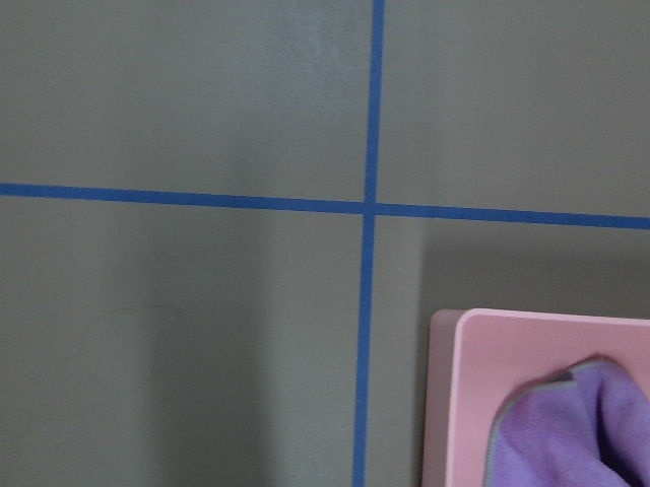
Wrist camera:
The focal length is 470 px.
Prompt: In this image, is pixel (112, 182) over 200 mm away from the camera? Yes or no?
Response: Yes.

Prompt: Depth to pixel (51, 339), please.
Response: 380 mm.

Prompt: How far away from the viewer does pixel (622, 107) sit?
Response: 399 mm.

Prompt: Find the depth of pixel (136, 107).
Response: 391 mm.

Prompt: So how far away from us is pixel (272, 404) in this picture?
Response: 381 mm.

